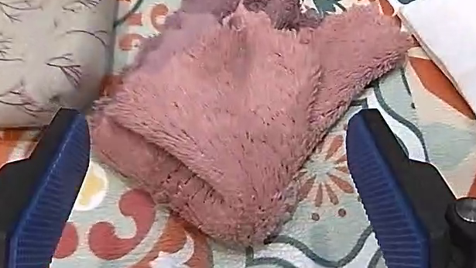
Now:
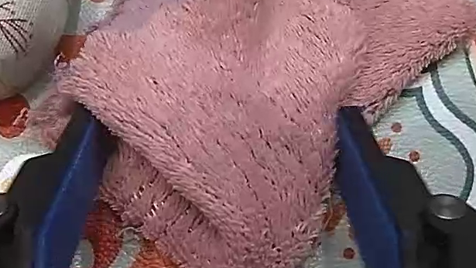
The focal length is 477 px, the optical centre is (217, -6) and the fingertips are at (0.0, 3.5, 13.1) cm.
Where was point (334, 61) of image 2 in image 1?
[296, 84]
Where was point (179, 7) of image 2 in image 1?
[187, 54]
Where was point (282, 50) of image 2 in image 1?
[260, 78]
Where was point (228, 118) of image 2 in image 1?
[226, 125]
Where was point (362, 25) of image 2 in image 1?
[317, 57]
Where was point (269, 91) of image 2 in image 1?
[252, 106]
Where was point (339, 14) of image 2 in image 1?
[300, 50]
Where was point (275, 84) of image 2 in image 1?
[256, 101]
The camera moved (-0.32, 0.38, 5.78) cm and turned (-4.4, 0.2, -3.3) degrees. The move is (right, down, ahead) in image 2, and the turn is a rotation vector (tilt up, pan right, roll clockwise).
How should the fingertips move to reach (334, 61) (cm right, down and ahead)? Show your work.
Match in image 1: (296, 84)
Lens distortion: small
With the camera's turn undone = (296, 84) rotated by (4.4, -0.2, 3.3) degrees = (289, 51)
Disparity in x = 289 - 334 = -45 px
Pixels from centre = 289 - 217 = 72 px
Depth = (focal length * move right - pixels from centre * move ahead) / disparity = (477 * (-0.32) - 72 * 5.78) / (-45) = (-152.64 - 416.16) / (-45) = -568.8 / (-45) = 12.6 cm
Right of the camera = (x - centre x) * depth / focal length = (334 - 217) * 12.6 / 477 = 3.1 cm
Down from the camera = (y - centre y) * depth / focal length = (61 - (-6)) * 12.6 / 477 = 1.8 cm
From the fingertips = (right, down, depth) - fingertips = (3.1, 1.8, 12.6) - (0.0, 3.5, 13.1) = (3.1, -1.7, -0.5) cm
Between the fingers? maybe
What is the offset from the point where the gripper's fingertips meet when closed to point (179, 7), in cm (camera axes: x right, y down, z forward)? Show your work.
Match in image 1: (187, 54)
Lens distortion: small
With the camera's turn undone = (187, 54) rotated by (4.4, -0.2, 3.3) degrees = (183, 15)
Disparity in y = 15 - 7 = 8 px, too small to triangulate
Depth ≈ 12.3 cm
Right of the camera = (x - centre x) * depth / focal length = (179 - 217) * 12.3 / 477 = -1.0 cm
Down from the camera = (y - centre y) * depth / focal length = (7 - (-6)) * 12.3 / 477 = 0.3 cm
From the fingertips = (right, down, depth) - fingertips = (-1.0, 0.3, 12.3) - (0.0, 3.5, 13.1) = (-1.0, -3.2, -0.8) cm
Between the fingers? no
